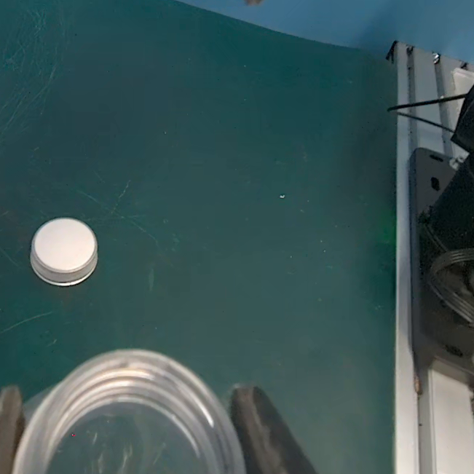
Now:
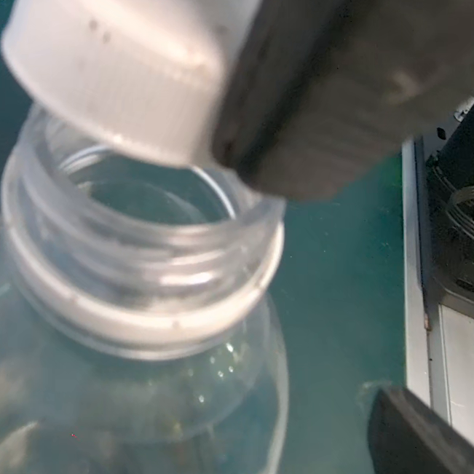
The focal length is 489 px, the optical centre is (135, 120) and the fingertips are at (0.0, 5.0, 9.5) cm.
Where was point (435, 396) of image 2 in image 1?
[423, 464]
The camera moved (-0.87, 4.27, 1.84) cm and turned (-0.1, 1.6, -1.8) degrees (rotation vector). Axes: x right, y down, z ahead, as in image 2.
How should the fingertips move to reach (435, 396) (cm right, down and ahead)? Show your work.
In image 1: (423, 464)
Lens distortion: small, but non-square pixels can throw off triangulation
Depth ≈ 21.9 cm
Right of the camera ≈ 13.5 cm
Down from the camera ≈ 11.5 cm
Offset = (right, down, depth) - fingertips = (13.5, 11.5, 21.9) - (0.0, 5.0, 9.5) = (13.5, 6.5, 12.4) cm
Between the fingers? no
